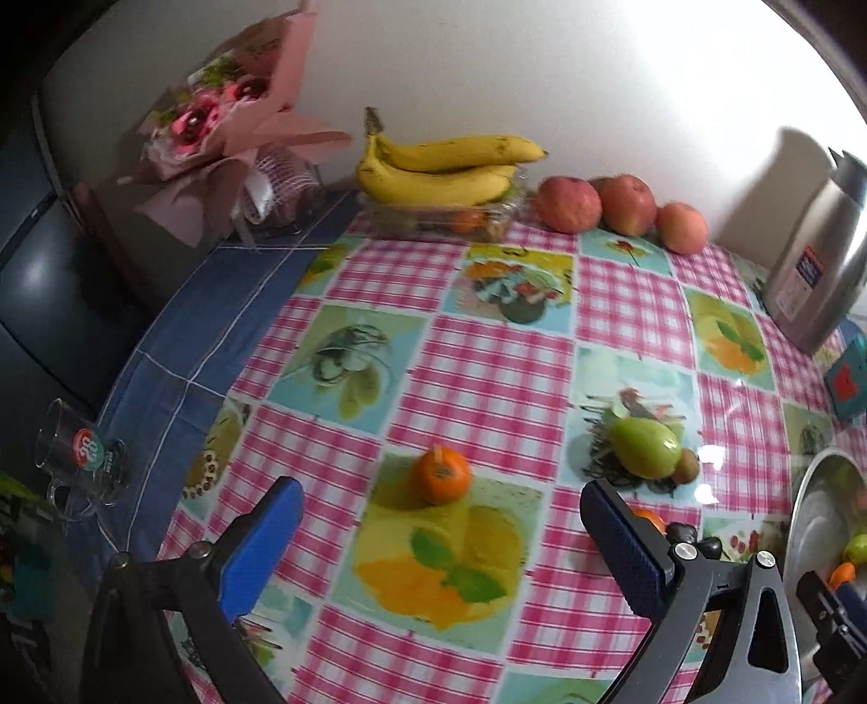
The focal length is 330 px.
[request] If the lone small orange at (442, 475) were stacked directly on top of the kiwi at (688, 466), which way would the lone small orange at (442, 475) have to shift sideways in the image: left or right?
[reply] right
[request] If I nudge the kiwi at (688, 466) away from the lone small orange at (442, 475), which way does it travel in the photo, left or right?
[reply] right
